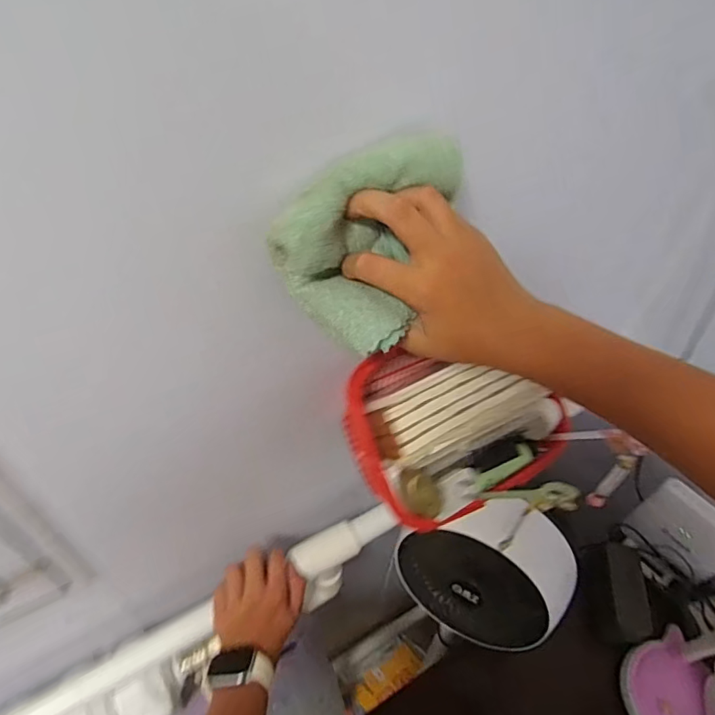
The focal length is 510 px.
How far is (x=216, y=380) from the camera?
64.1cm

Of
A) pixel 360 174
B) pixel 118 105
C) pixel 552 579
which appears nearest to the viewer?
pixel 360 174

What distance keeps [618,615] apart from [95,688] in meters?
0.701

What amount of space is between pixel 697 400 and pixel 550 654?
2.467 ft

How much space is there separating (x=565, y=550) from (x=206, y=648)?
1.537ft

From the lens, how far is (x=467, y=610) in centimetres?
72.8

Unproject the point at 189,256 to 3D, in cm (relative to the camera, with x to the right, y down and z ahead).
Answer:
(-20.6, -12.4, 62.7)

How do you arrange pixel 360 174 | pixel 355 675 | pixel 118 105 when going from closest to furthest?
pixel 360 174 → pixel 118 105 → pixel 355 675

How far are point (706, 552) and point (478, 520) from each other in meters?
0.393

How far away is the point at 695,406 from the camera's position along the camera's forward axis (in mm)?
302

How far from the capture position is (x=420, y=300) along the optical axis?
31.5 cm

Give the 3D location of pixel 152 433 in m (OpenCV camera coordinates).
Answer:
(-0.238, 0.088, 0.590)

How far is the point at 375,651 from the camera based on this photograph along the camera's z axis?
1.378 meters

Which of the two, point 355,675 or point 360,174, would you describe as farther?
point 355,675

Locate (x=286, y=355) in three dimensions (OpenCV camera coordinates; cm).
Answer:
(-9.5, -0.3, 67.7)

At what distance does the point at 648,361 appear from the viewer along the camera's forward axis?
0.313 m

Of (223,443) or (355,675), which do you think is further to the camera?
(355,675)

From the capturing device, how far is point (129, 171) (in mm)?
582

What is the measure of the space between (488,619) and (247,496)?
0.375 meters

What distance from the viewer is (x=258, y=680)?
1.645ft

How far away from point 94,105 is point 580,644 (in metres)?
1.029

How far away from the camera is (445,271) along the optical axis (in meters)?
0.309

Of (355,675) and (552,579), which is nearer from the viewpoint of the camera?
(552,579)
